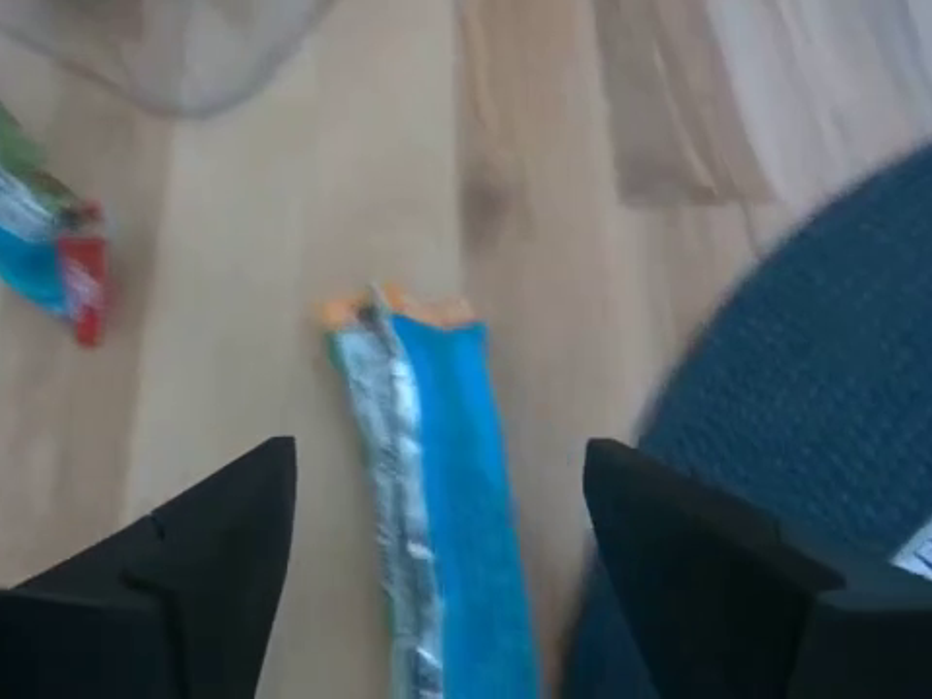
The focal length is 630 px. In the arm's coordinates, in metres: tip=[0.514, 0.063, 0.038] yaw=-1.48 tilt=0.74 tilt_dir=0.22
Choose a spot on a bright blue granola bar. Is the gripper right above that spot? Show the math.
Bright blue granola bar: at (435, 484)
Spot straight below the gripper: (449, 489)
Error right in the image ≈ -0.003 m
Error up in the image ≈ 0.001 m
Image right, in the arm's axes = (cos(yaw), sin(yaw)) = (cos(-1.48), sin(-1.48)) = (0.091, -0.996)
Image up, in the arm's axes = (-sin(yaw), cos(yaw)) = (0.996, 0.091)
Move = error right × image right + error up × image up = -0.003 × (0.091, -0.996) + 0.001 × (0.996, 0.091) = (0.001, 0.003) m
Goal = tip + move = (0.514, 0.063) + (0.001, 0.003) = (0.515, 0.066) m
Distance to move = √(0.001² + 0.003²) = 0.003 m
Lined up (within 0.02 m)? 0.003 < 0.02, so yes
